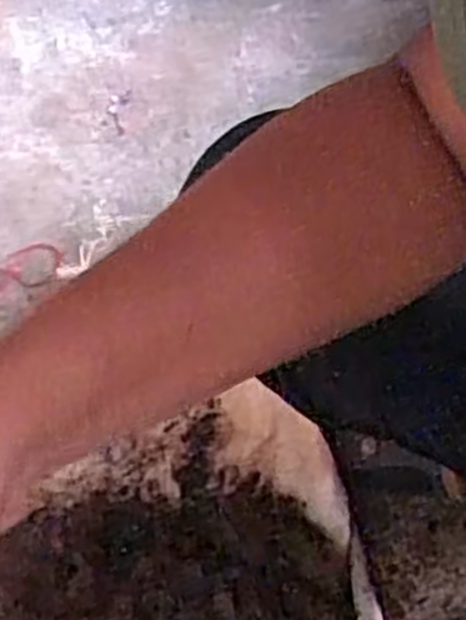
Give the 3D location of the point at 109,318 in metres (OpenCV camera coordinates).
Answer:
(-0.045, 0.003, 0.329)

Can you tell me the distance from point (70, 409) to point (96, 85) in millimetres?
762

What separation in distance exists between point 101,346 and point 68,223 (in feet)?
2.005

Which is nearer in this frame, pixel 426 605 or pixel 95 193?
pixel 426 605

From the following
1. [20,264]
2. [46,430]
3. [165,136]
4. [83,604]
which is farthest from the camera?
[165,136]

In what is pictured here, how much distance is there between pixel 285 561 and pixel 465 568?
162mm

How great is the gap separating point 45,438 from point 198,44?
82.1cm

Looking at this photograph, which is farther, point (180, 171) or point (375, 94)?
point (180, 171)

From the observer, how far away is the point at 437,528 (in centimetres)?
79.7

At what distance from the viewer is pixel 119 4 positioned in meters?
1.083

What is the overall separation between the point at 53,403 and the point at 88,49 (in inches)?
31.85

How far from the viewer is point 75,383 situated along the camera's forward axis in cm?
32.3

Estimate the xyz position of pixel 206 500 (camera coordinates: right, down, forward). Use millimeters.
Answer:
(-22, 162, 781)

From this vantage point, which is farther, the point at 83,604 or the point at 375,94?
the point at 83,604

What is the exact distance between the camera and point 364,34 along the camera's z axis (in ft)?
3.519

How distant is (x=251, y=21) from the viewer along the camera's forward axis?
3.538ft

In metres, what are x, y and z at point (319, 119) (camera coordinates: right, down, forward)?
(0.038, -0.085, 0.392)

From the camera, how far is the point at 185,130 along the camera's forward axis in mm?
990

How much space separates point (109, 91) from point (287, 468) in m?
0.486

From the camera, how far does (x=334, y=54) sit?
1056 mm

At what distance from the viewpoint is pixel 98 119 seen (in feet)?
3.262

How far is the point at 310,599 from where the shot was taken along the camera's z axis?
72.7 centimetres

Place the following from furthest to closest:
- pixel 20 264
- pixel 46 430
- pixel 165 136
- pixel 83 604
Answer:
pixel 165 136 → pixel 20 264 → pixel 83 604 → pixel 46 430
